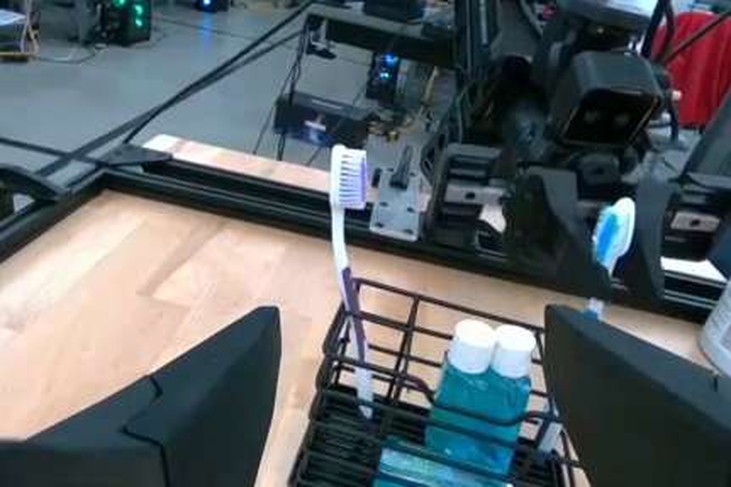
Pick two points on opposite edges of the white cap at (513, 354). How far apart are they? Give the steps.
Actual size: about 2.8 cm
Endpoints: (510, 377), (517, 327)
Size in the image = sqrt((517 - 510)^2 + (377 - 327)^2) = 50 px
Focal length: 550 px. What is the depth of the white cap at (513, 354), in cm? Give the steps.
Depth = focal length * actual size / size in the image = 550 * 2.8 / 50 = 30.8 cm
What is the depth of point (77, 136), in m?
2.785
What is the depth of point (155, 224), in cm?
52.7
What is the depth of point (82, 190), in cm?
52.9
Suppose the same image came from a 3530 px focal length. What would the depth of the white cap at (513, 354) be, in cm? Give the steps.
Depth = focal length * actual size / size in the image = 3530 * 2.8 / 50 = 197.7 cm
